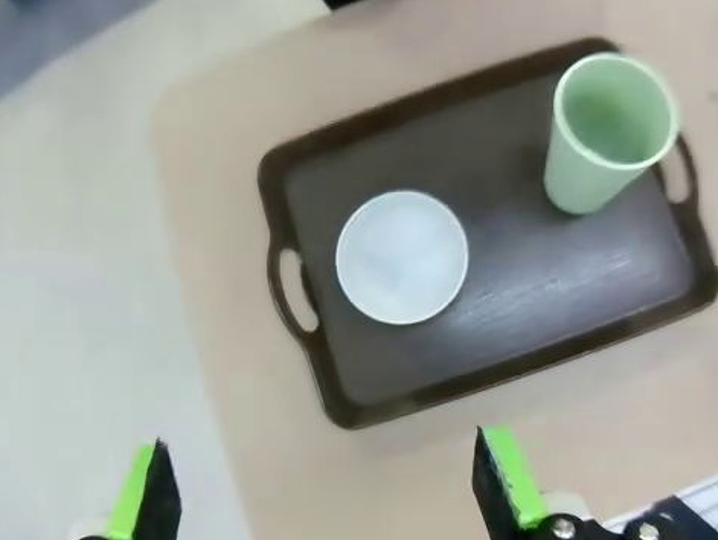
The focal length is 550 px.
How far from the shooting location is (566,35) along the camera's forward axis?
523mm

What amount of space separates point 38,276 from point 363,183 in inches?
61.07

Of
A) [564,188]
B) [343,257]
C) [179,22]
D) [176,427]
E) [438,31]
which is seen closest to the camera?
[564,188]

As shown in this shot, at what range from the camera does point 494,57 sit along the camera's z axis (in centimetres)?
53.5

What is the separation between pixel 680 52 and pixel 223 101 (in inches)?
20.15

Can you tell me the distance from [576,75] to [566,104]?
29 millimetres

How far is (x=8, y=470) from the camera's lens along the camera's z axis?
1576 millimetres

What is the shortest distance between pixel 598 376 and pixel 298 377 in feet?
0.941

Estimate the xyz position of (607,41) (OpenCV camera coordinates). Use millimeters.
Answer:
(249, -231, 488)

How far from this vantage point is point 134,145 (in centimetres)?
163.9

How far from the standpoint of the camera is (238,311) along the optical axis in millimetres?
556

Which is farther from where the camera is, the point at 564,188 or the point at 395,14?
the point at 395,14

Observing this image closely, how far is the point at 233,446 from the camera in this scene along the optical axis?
537 mm

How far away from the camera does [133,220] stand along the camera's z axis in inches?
62.75

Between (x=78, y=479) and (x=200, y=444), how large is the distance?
484mm

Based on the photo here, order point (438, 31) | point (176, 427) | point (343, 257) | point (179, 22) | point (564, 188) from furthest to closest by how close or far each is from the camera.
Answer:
point (179, 22), point (176, 427), point (438, 31), point (343, 257), point (564, 188)

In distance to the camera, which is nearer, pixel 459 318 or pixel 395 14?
pixel 459 318

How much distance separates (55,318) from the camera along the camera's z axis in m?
1.611

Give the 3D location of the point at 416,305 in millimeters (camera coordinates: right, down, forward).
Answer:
(50, 31, 477)

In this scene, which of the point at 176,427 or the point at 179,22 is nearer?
the point at 176,427

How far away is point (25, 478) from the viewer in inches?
61.25

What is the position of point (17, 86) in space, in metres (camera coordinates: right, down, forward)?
(-1.359, -0.743, 1.837)

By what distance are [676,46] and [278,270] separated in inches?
19.06
